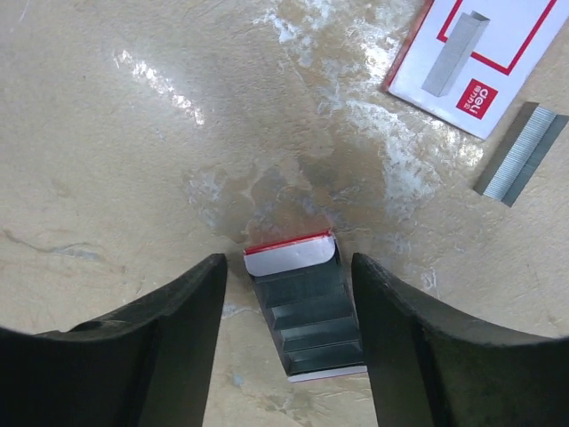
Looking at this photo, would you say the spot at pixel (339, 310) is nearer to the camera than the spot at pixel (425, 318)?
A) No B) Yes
A)
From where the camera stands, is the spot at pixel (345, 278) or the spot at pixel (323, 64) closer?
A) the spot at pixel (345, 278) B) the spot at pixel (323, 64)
B)
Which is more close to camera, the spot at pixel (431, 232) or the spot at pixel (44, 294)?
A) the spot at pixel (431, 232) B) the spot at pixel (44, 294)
A)
